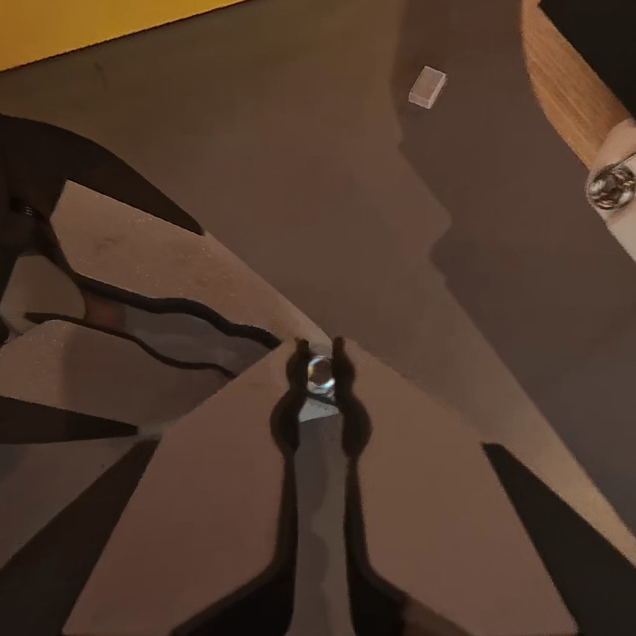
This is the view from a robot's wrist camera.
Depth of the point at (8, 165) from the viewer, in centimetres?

15.7cm

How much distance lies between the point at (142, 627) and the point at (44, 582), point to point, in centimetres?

1.6cm

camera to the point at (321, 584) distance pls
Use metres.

0.215m

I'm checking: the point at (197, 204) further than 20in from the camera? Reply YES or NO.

NO

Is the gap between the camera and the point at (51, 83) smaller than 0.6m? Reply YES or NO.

YES

